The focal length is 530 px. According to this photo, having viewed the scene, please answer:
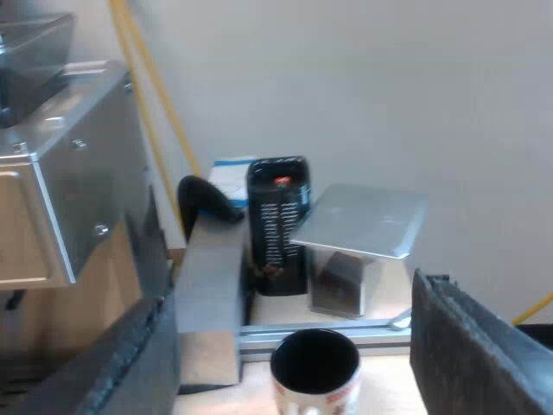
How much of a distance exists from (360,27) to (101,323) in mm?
720

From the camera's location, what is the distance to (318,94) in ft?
3.447

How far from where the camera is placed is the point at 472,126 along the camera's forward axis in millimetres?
1067

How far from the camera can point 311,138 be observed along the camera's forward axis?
1094 mm

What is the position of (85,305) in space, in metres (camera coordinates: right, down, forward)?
(-0.198, 0.089, 0.531)

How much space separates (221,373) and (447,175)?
729mm

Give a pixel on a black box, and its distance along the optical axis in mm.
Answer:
(278, 225), 667 mm

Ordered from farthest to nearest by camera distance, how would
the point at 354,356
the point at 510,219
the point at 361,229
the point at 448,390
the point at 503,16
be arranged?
the point at 510,219 > the point at 503,16 > the point at 361,229 > the point at 354,356 > the point at 448,390

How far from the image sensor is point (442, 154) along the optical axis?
1.096 m

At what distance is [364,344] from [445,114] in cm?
62.0

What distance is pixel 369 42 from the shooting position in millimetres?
998

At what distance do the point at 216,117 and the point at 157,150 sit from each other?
0.148 m

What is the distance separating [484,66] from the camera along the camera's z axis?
1.010 meters

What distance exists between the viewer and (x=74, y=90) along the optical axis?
474 mm

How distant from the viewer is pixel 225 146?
1.112m

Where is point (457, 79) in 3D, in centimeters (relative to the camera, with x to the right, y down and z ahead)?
(33.4, -26.4, 102.4)

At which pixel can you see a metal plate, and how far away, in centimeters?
(363, 220), 64.8 centimeters

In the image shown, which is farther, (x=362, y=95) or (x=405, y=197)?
(x=362, y=95)

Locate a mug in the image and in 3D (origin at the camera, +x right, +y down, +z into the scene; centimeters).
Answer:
(315, 372), at (3.1, 15.1, 51.5)

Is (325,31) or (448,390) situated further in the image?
(325,31)
